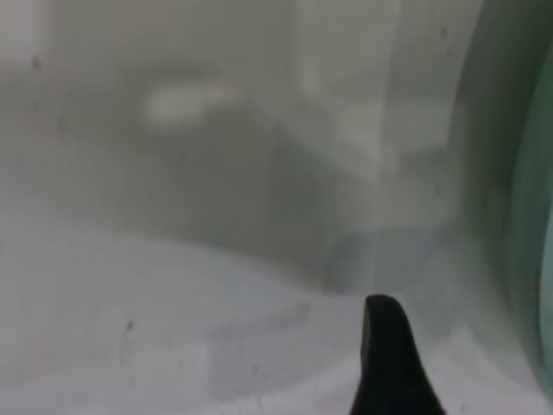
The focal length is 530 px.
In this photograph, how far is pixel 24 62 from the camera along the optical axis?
0.096m

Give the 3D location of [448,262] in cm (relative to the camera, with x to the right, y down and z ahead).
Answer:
(4.6, 1.3, 14.7)

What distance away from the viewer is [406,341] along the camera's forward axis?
104mm

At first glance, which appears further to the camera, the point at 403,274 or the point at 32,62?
the point at 403,274

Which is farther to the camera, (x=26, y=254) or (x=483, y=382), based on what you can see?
(x=483, y=382)

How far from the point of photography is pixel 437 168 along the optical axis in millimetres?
135

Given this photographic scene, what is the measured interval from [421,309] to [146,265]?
3.07 inches

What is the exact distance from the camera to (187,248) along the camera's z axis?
121 mm

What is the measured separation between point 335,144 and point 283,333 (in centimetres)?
5.1

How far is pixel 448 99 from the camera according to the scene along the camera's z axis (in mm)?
128

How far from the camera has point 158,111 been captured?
0.351 ft

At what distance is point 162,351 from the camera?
0.426 feet

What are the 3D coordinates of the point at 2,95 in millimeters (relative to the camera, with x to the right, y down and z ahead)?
(-51, -22, 97)

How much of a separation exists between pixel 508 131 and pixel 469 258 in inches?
1.43

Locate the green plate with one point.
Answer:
(531, 217)

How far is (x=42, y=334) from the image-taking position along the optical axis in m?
0.117

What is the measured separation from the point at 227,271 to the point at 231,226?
0.039 ft

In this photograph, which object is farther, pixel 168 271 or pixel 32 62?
pixel 168 271
